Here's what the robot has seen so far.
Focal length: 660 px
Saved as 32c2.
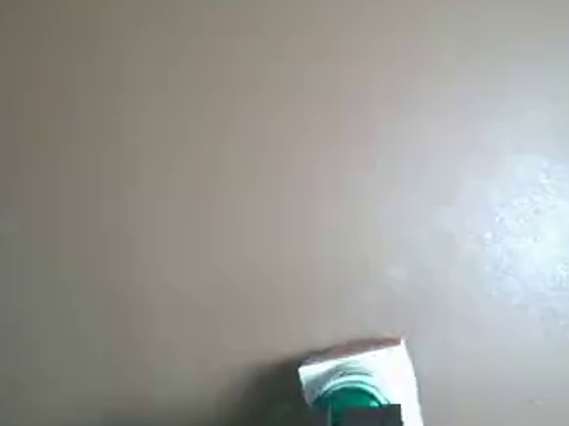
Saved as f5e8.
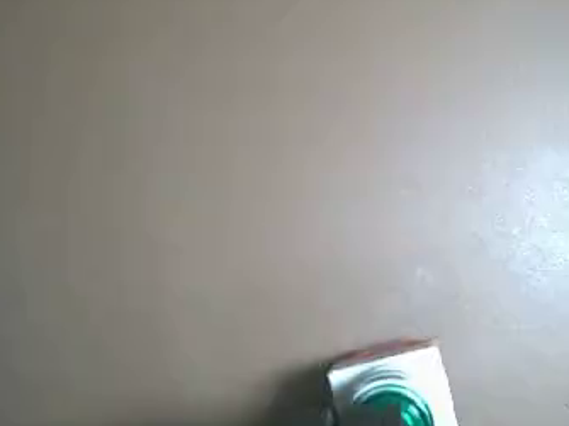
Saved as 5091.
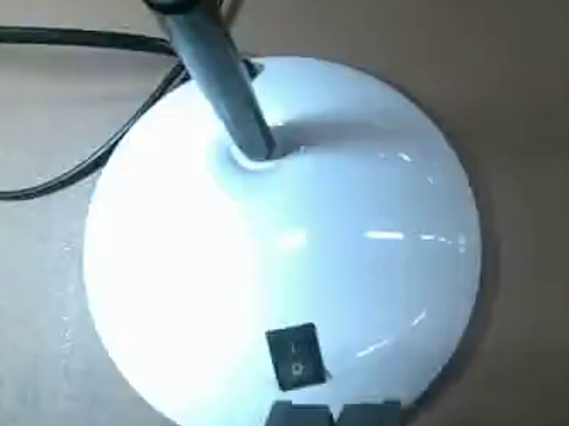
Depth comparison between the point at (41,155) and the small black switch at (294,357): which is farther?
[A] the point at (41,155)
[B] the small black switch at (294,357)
[A] the point at (41,155)
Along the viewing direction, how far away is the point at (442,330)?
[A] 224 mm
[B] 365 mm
[A] 224 mm
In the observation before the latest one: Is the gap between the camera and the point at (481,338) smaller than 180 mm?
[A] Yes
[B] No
[B] No
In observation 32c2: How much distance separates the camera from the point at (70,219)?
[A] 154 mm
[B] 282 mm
[B] 282 mm
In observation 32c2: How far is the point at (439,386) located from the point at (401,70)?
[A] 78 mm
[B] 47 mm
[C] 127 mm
[C] 127 mm
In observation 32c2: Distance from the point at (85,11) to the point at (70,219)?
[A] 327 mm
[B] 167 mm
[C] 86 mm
[C] 86 mm
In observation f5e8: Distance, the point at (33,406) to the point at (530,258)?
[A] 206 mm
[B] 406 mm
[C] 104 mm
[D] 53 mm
[A] 206 mm
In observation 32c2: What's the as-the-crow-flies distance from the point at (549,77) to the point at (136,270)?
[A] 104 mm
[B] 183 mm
[B] 183 mm
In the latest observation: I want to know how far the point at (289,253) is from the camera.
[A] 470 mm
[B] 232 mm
[B] 232 mm
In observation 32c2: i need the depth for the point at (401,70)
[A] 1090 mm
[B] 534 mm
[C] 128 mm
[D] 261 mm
[D] 261 mm
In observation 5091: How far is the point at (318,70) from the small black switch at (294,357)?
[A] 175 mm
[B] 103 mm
[B] 103 mm
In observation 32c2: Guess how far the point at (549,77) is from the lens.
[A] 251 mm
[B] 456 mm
[A] 251 mm
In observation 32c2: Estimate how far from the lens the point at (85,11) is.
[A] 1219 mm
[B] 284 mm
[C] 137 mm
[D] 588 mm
[B] 284 mm
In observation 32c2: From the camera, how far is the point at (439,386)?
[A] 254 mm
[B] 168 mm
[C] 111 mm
[A] 254 mm
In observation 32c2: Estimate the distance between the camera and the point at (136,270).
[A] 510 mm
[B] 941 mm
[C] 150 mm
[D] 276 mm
[D] 276 mm
